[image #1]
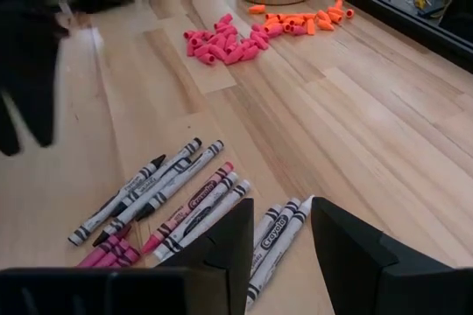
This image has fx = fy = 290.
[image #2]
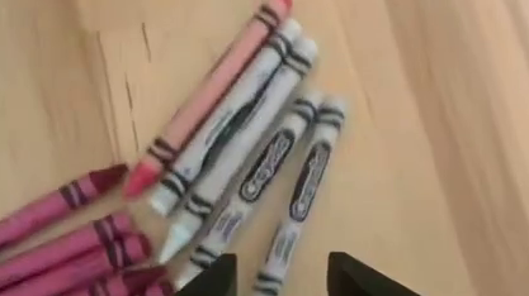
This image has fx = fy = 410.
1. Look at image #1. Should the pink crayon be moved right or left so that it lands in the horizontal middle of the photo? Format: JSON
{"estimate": "right"}
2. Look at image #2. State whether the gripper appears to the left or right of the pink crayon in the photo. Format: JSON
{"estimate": "right"}
